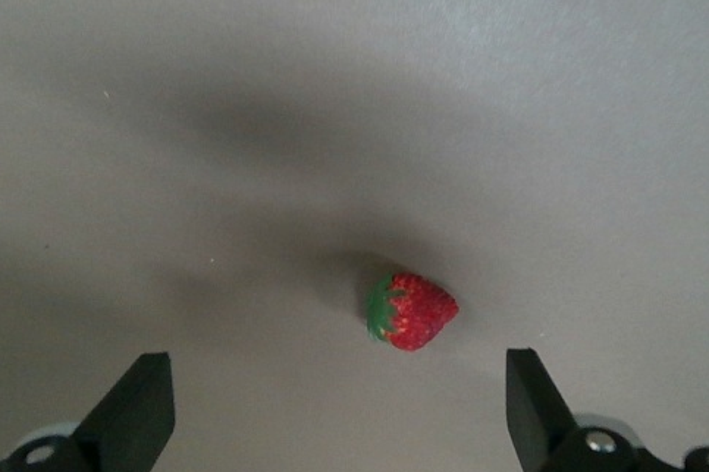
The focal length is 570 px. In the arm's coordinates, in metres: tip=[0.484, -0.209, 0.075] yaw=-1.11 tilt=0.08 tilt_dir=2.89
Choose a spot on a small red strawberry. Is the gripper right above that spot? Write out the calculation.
Small red strawberry: pixel (408, 310)
Where the gripper would land: (360, 257)
Error right in the picture ≈ 0.021 m
Error up in the picture ≈ -0.015 m
Picture right, in the arm's axes = (cos(yaw), sin(yaw)) = (cos(-1.11), sin(-1.11)) = (0.445, -0.896)
Picture up, in the arm's axes = (-sin(yaw), cos(yaw)) = (0.896, 0.445)
Move = error right · picture right + error up · picture up = 0.021 · (0.445, -0.896) + (-0.015) · (0.896, 0.445) = (-0.004, -0.025) m
New position = tip + move = (0.484, -0.209) + (-0.004, -0.025) = (0.480, -0.234) m
Distance to move = √((-0.004)² + (-0.025)²) = 0.025 m
Lined up (within 0.02 m)? 0.025 ≥ 0.02, so no
